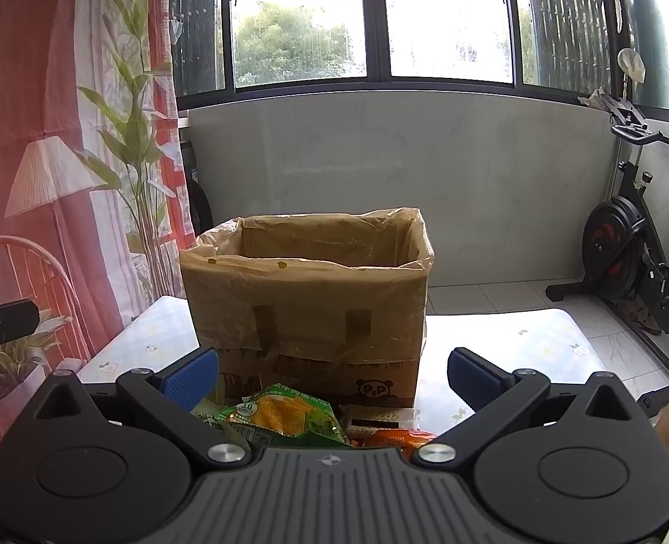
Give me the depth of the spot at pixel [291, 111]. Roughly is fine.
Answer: approximately 59 inches
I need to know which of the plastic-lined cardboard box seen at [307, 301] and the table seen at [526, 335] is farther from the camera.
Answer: the table
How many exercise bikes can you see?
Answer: I can see one exercise bike.
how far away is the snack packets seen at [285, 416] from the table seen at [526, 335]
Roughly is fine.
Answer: approximately 19 inches
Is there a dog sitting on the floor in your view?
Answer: No, there isn't a dog in view.
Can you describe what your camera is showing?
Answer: An open cardboard box and some colourful packets sit on a pale-covered table in front of my gripper, with a patterned curtain, windows and an exercise bike around the room.
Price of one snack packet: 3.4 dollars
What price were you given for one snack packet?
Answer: 3.4 dollars
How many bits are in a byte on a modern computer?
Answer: Eight bits
